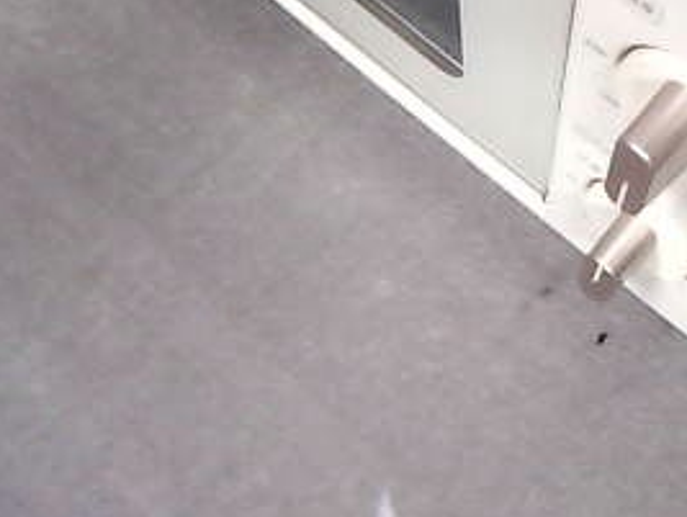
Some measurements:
Looking through the camera, the spot at pixel x=274, y=448 is about 39cm away.
Looking through the camera, the oven @ x=647, y=29 is about 23cm away.
Looking through the camera, the spot at pixel x=505, y=453 is about 38cm away.
Looking through the camera, the spot at pixel x=222, y=227 is about 41cm away.
Looking through the camera, the spot at pixel x=443, y=510 is about 37cm away.
Looking through the camera, the spot at pixel x=322, y=397 is about 39cm away.
